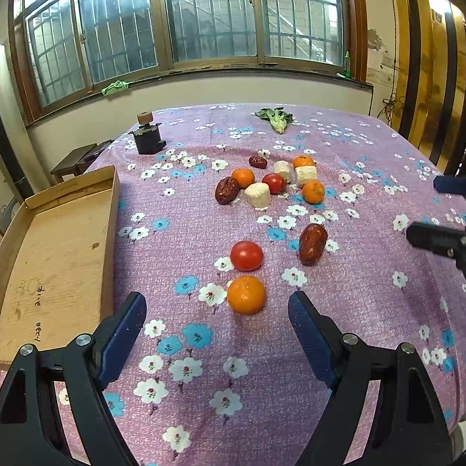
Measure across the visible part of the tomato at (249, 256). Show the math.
True span ≈ 3.2 cm
Endpoints: (230, 253), (262, 259)
Span in pixels = √((262 − 230)² + (259 − 253)²) = 33 px
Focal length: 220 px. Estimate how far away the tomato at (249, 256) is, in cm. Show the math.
Distance from the camera = focal length × true span / span in pixels = 220 × 3.2 / 33 = 21.3 cm
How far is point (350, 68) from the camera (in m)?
0.926
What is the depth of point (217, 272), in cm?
21.9
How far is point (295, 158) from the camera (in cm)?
32.7
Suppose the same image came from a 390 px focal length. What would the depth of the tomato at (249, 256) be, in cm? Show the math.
Distance from the camera = focal length × true span / span in pixels = 390 × 3.2 / 33 = 37.8 cm
